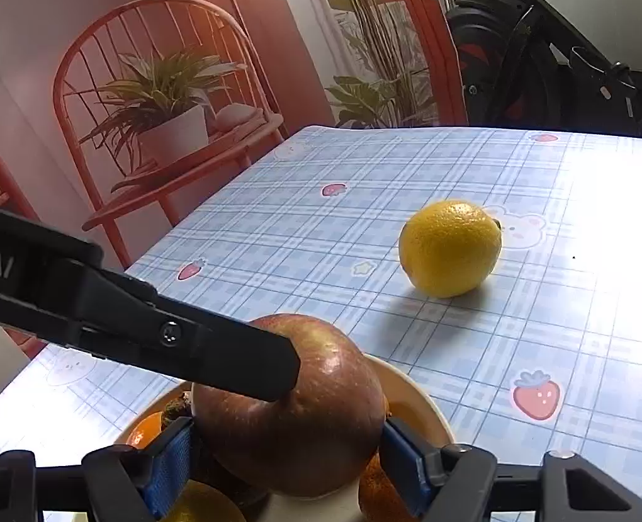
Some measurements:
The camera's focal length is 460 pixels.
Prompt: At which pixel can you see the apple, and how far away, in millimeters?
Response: (309, 430), 125 mm

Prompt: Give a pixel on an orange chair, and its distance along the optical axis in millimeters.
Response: (164, 102), 843 mm

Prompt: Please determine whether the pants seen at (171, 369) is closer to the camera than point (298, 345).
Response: This photo doesn't show any pants.

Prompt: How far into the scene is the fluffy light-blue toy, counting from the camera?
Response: There isn't a fluffy light-blue toy in this view.

